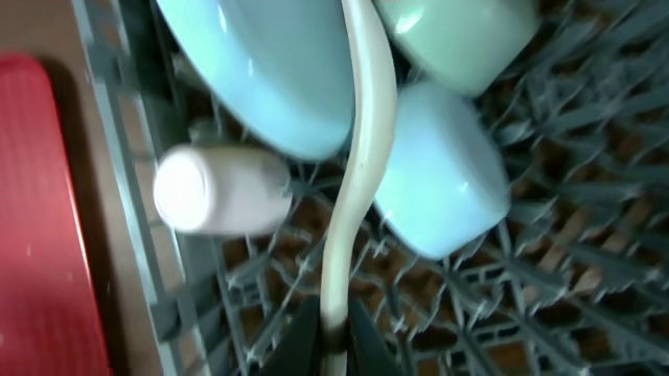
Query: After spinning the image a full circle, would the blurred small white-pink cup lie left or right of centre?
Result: Left
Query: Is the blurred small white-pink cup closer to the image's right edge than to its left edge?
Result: No
